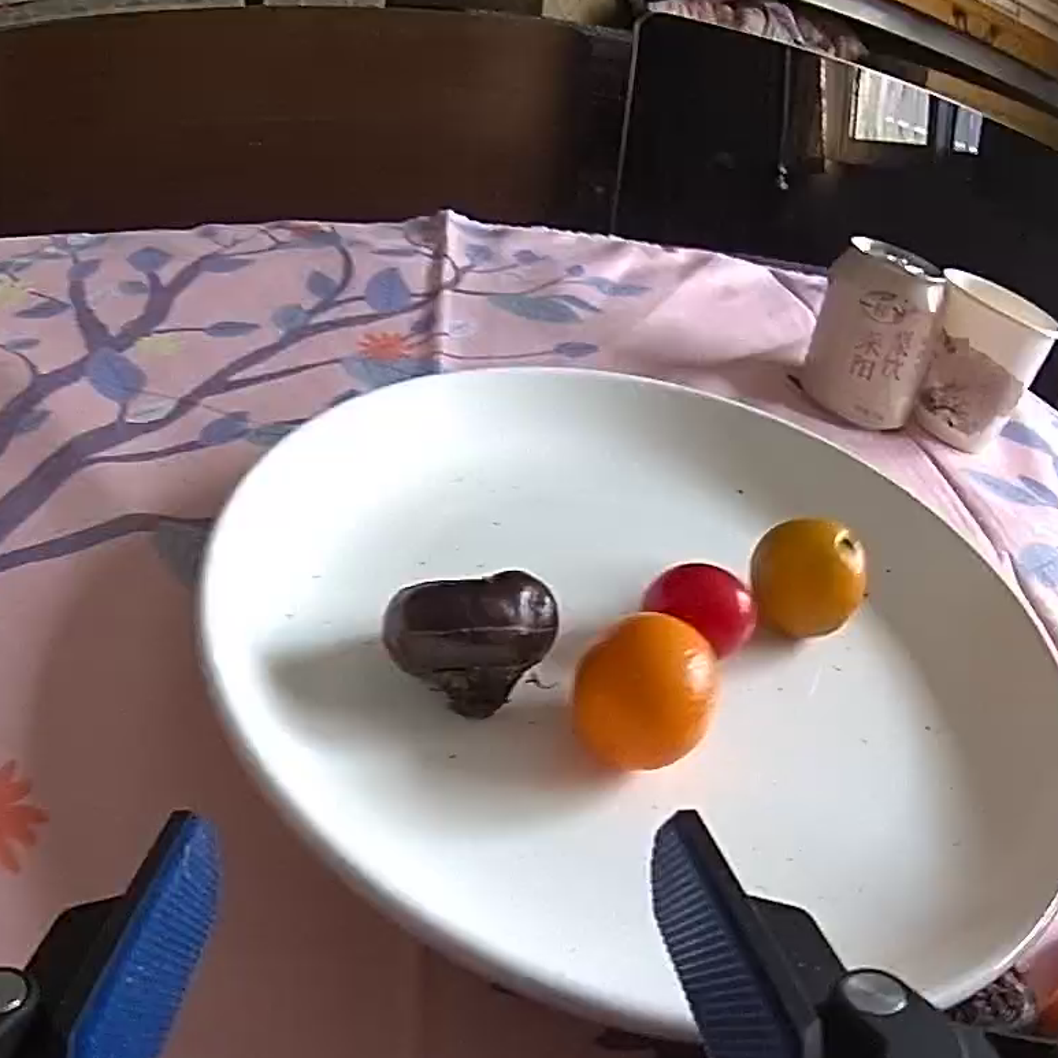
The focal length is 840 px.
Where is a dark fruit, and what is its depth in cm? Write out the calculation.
Location: (470, 635)
Edge pixels: (425, 681), (513, 571)
Apparent size = √((513 - 425)² + (681 - 571)²) = 141 px
Real size ≈ 3.3 cm
Depth = focal length · real size / apparent size = 840 · 3.3 / 141 = 19.7 cm
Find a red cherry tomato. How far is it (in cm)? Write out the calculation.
Location: (705, 598)
Edge pixels: (661, 574), (751, 632)
Apparent size = √((751 - 661)² + (632 - 574)²) = 107 px
Real size ≈ 3.0 cm
Depth = focal length · real size / apparent size = 840 · 3.0 / 107 = 23.6 cm
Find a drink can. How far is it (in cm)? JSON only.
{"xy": [865, 363], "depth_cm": 36.7}
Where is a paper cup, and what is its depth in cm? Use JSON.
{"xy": [994, 338], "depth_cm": 33.9}
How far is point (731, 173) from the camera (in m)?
0.957
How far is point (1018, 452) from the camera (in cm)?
38.8
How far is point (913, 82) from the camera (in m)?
0.953
